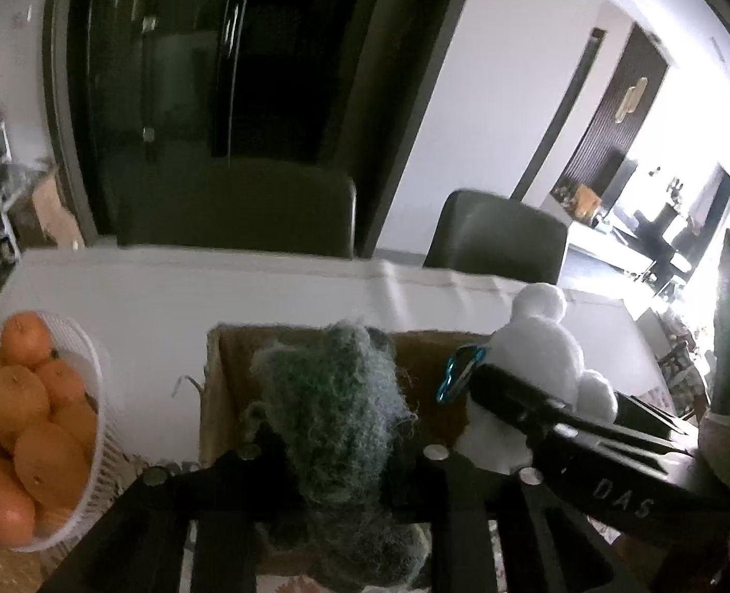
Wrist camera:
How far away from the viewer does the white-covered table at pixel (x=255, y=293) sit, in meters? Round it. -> 0.40 meters.
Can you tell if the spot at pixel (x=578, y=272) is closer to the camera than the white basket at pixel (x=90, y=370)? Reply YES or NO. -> NO.
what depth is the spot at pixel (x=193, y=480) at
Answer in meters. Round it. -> 0.06 meters.
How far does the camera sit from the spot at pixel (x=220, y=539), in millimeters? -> 44 millimeters.
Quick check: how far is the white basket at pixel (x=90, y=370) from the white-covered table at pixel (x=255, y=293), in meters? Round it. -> 0.23 meters.
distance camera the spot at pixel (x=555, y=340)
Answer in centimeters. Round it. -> 14 centimeters.
